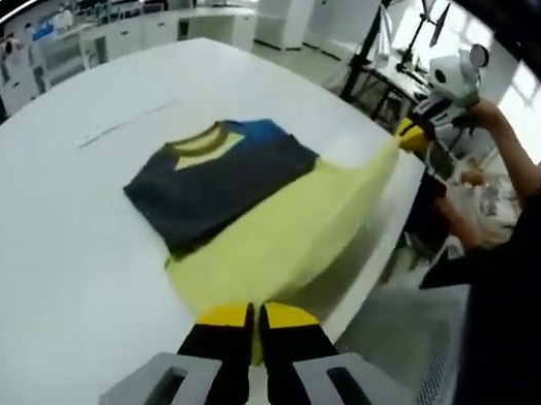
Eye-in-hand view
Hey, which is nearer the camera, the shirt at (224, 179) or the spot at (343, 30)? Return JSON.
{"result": "shirt at (224, 179)"}
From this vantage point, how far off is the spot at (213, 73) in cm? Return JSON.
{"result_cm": 60}
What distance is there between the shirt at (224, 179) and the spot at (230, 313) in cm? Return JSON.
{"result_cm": 27}
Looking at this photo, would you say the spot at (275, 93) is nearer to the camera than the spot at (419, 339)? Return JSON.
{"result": false}
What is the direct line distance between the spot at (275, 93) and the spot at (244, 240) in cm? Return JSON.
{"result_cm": 47}
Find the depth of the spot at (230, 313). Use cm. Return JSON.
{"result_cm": 9}
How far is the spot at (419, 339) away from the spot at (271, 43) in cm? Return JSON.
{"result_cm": 454}
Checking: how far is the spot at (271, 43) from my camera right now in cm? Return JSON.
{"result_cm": 340}
